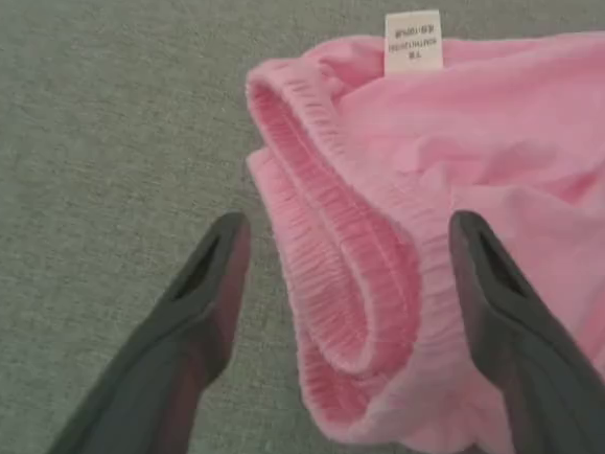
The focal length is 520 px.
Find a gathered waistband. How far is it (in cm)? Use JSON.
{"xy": [342, 262], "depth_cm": 14.0}
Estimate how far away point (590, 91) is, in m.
0.217
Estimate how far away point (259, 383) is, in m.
0.159
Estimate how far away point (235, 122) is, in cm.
20.2
